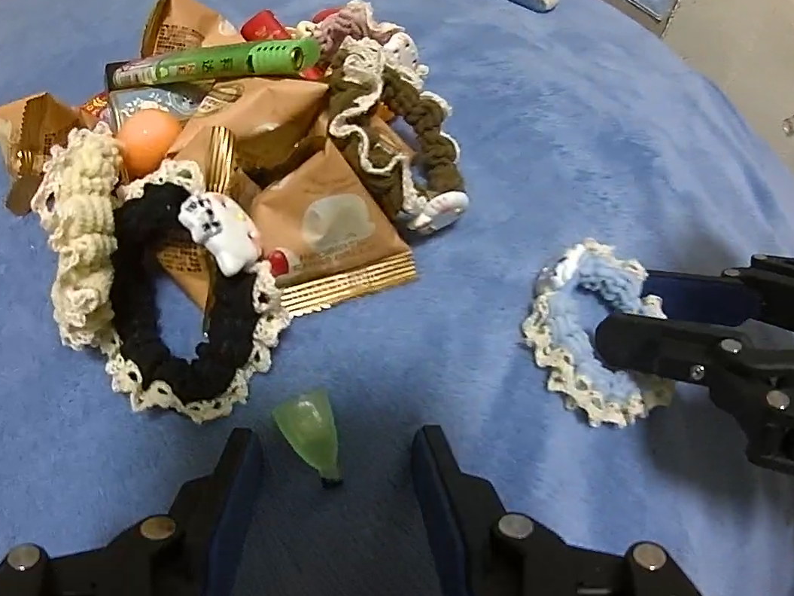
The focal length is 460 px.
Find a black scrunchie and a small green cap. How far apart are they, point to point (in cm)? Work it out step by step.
Black scrunchie: pixel (191, 320), depth ≈ 14.1 cm
Small green cap: pixel (311, 429), depth ≈ 12.3 cm
Offset across the image ≈ 4.9 cm
Depth offset = 14.1 - 12.3 = 1.8 cm
Total distance = sqrt(offset across the image^2 + depth offset^2) = sqrt(4.9^2 + 1.8^2) = 5.2 cm
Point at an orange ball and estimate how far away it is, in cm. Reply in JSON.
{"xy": [146, 141], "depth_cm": 13.1}
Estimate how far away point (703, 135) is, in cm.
22.7
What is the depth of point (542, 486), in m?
0.122
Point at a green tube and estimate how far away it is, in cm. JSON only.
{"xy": [217, 68], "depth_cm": 13.9}
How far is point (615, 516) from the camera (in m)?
0.117
